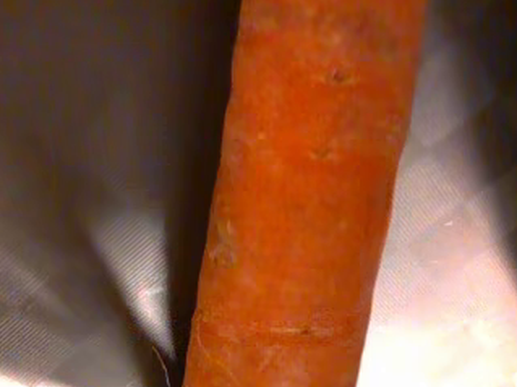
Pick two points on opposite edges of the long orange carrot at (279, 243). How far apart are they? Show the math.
Real size ~ 2.3 cm
Endpoints: (208, 233), (378, 259)
Apparent size = sqrt((378 - 208)**2 + (259 - 233)**2) = 172 px
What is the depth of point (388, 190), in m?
0.068
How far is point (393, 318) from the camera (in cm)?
9.8
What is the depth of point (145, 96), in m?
0.068
